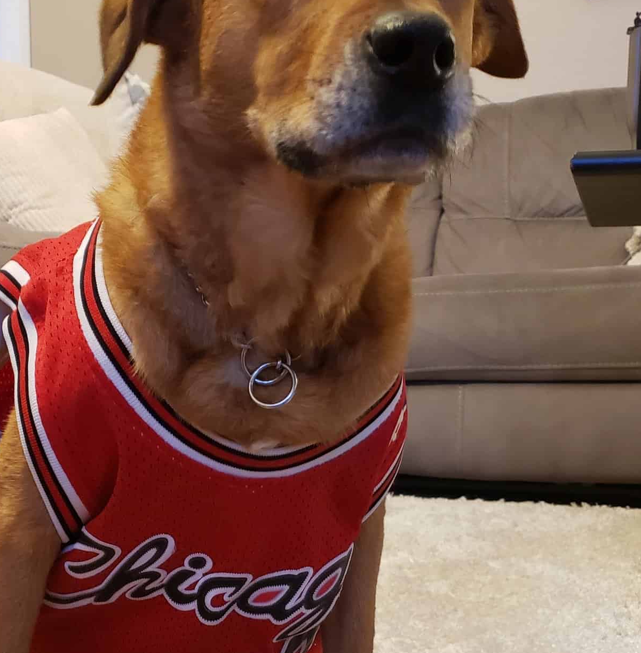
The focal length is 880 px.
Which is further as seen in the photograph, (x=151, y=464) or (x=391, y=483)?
(x=391, y=483)

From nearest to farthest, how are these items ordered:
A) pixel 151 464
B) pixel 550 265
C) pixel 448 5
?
pixel 151 464 → pixel 448 5 → pixel 550 265

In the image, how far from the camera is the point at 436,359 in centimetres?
211

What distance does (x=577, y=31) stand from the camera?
124 inches

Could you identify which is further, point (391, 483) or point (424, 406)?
point (424, 406)

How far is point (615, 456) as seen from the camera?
2.04 meters

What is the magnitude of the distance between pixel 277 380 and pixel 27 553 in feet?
0.80

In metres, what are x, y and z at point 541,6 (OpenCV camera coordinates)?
(0.76, -1.11, 3.15)

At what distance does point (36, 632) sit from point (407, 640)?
61 centimetres

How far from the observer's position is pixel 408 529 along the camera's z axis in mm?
1807

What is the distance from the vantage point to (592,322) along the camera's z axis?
2.00 m

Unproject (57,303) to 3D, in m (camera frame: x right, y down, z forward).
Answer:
(-0.21, -0.02, 0.69)

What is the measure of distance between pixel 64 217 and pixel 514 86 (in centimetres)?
197

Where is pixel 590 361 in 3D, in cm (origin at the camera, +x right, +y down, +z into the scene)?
(60, 8, 202)

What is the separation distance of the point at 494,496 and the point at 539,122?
126cm

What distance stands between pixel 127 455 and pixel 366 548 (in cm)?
29

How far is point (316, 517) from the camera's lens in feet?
2.34

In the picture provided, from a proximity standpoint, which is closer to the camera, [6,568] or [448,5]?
[6,568]

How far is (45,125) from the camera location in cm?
199

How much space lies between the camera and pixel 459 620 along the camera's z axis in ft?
4.31

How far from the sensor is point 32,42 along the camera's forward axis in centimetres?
365

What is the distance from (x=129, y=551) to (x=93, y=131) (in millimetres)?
1775

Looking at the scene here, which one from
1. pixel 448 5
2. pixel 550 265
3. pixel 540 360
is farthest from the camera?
pixel 550 265
